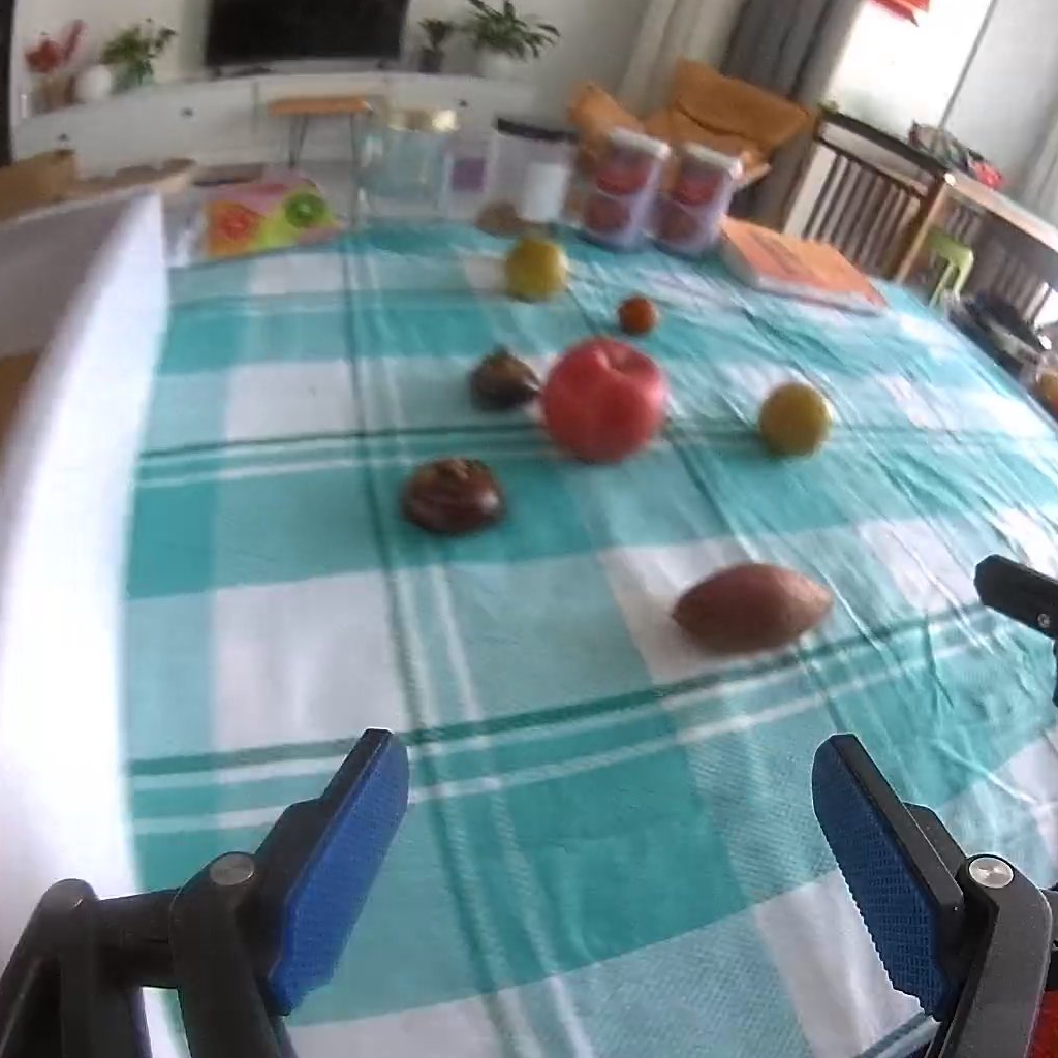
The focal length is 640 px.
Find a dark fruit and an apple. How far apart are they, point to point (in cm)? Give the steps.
Dark fruit: at (450, 497), depth ≈ 27.4 cm
Apple: at (602, 397), depth ≈ 31.3 cm
Difference in the image plane ≈ 8.6 cm
Depth difference = 31.3 - 27.4 = 3.9 cm
Total distance = √(difference in the image plane² + depth difference²) = √(8.6² + 3.9²) = 9.4 cm
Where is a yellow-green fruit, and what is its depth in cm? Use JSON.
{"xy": [792, 416], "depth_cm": 38.4}
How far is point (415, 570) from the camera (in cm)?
27.1
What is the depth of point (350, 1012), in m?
0.15
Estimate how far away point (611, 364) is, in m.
0.33
